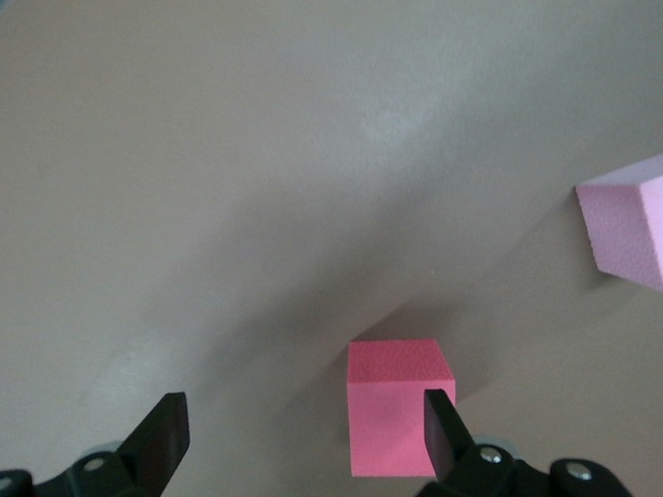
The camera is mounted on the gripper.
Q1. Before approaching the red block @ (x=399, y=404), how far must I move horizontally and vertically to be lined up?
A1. Right by 4.6 centimeters; down by 2.8 centimeters

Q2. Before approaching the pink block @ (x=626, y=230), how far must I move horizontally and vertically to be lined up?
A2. Right by 17.3 centimeters; up by 6.4 centimeters

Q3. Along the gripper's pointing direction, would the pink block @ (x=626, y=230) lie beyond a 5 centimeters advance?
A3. Yes

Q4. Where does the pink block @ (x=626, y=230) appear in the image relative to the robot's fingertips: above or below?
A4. Above

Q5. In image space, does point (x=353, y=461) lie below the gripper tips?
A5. Yes

